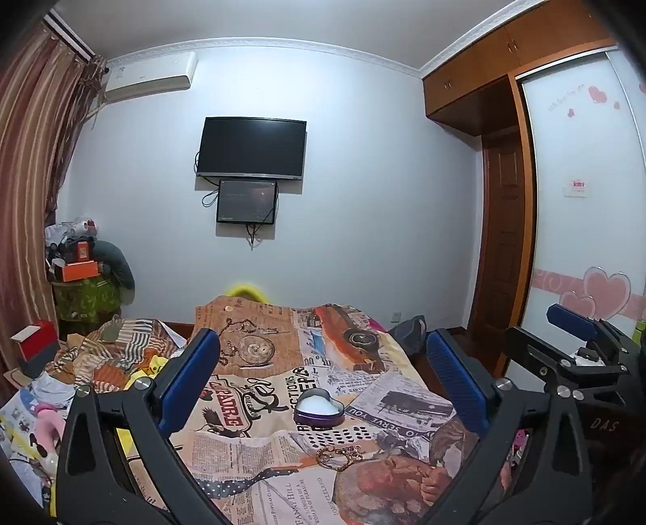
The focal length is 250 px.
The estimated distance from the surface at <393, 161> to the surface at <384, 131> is 0.27 m.
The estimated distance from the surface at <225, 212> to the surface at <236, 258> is 0.33 m.
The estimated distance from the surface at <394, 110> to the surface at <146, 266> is 2.32 m.
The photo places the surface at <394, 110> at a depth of 1.76 m.
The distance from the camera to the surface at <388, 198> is 1.84 m.
